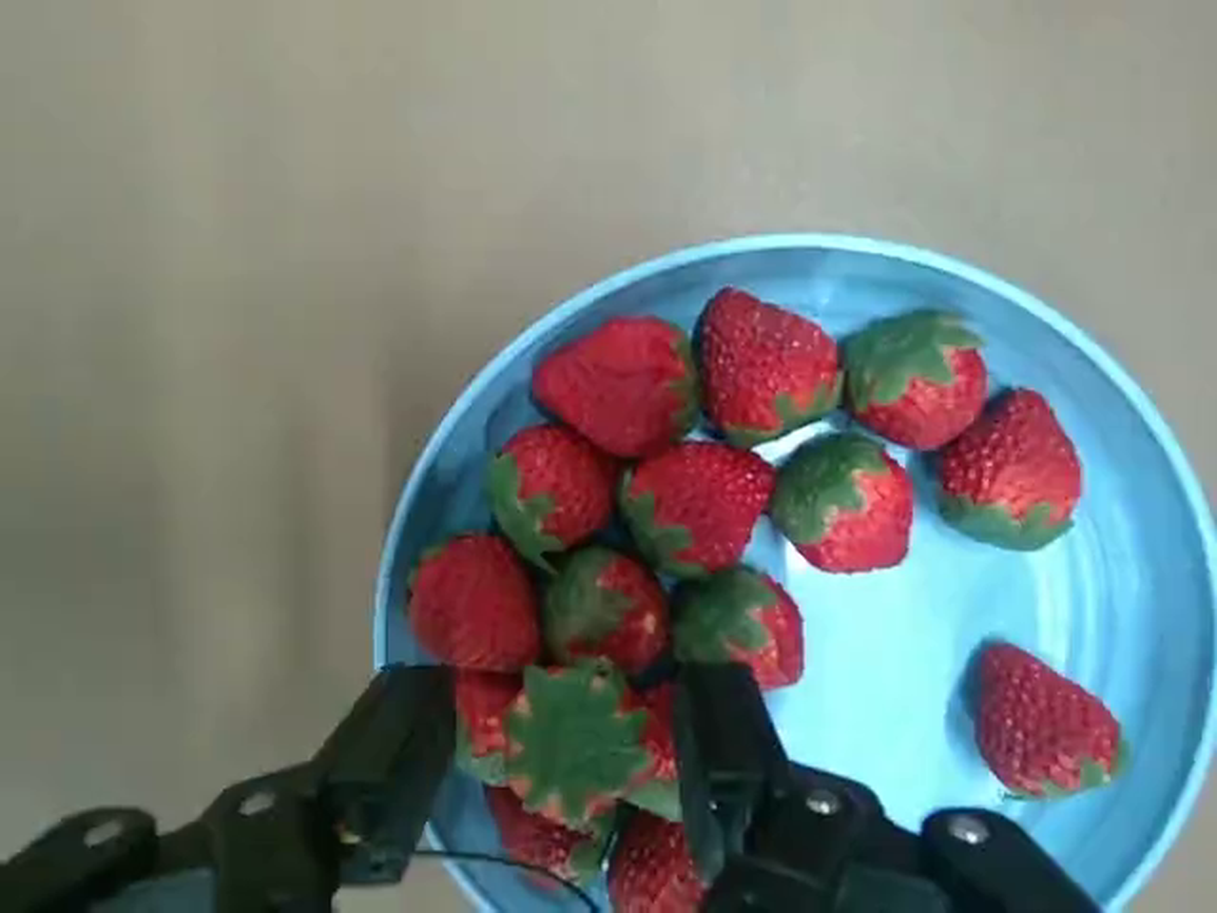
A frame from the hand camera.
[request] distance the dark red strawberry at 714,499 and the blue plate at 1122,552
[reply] 4.1 inches
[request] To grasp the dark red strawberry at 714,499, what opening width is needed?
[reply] 1.3 inches
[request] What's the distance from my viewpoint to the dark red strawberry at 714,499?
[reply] 6.5 inches
